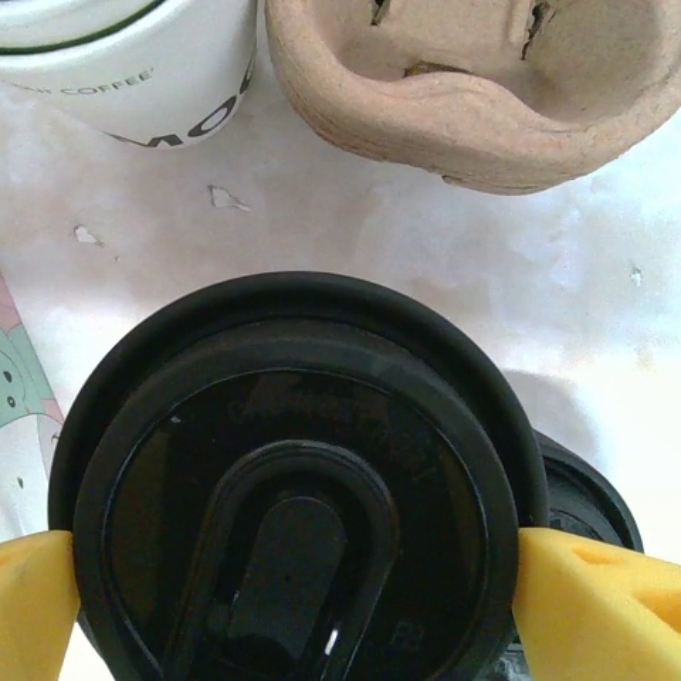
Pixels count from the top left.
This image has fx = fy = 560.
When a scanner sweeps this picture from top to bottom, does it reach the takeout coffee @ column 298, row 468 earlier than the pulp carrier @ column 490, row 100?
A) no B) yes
A
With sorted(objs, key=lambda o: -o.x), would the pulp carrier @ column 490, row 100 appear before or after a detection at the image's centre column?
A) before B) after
A
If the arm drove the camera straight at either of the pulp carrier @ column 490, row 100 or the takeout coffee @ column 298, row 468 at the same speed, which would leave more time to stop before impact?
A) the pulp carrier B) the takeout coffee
A
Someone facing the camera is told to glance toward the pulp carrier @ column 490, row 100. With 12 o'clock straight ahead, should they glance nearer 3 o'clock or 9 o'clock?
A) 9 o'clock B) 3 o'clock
A
